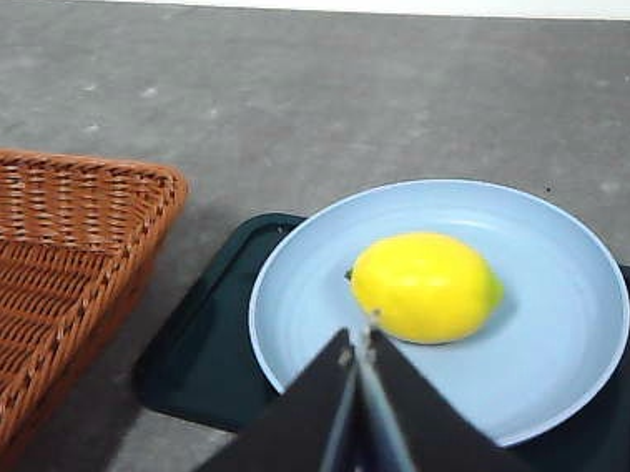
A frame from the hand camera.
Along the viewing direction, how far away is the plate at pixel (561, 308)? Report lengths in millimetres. 399
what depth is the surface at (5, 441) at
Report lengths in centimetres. 32.7
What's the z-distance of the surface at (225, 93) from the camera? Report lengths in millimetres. 669
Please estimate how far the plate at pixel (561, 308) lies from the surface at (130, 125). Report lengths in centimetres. 40.2
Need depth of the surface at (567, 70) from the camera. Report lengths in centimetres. 62.6
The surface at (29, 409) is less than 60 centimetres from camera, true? yep
